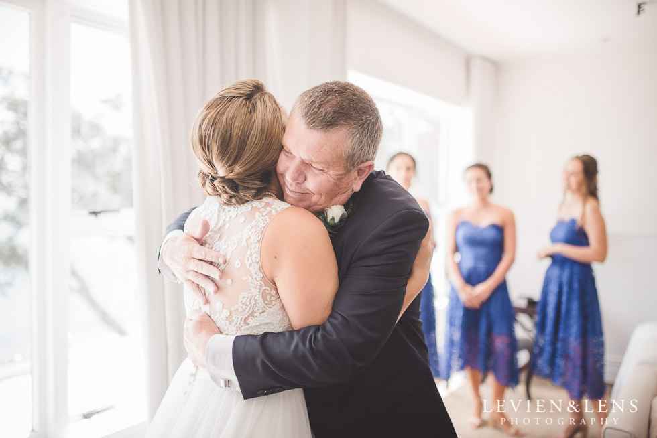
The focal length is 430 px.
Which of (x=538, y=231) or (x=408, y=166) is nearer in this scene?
(x=408, y=166)

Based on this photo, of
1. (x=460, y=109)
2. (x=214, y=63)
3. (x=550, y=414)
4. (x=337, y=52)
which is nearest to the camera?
(x=214, y=63)

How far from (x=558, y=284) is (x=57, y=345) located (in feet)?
10.3

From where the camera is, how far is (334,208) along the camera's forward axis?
1.07 m

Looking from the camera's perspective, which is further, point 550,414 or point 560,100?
point 560,100

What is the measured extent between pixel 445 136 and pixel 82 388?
14.8 ft

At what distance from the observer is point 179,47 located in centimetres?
202

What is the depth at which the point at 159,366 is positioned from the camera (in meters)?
2.01

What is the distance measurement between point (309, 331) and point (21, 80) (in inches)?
70.3

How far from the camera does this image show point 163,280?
1999 millimetres

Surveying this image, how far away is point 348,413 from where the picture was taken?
1.10m

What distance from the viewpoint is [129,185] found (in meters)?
2.28

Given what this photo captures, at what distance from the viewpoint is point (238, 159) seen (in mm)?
987

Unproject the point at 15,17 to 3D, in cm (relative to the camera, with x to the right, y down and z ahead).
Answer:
(-133, -85, 181)

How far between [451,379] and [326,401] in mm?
3372

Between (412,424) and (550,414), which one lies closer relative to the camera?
(412,424)

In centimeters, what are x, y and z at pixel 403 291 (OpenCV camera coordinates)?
(18, 17, 101)

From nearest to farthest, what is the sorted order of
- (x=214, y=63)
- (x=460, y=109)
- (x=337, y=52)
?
(x=214, y=63) → (x=337, y=52) → (x=460, y=109)

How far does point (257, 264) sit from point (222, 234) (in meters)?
0.15

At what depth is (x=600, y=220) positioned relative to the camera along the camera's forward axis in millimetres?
3047

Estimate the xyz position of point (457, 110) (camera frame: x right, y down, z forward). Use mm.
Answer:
(1480, -1249, 4891)

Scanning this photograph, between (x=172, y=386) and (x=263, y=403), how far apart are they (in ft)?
1.10

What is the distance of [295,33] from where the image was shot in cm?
255
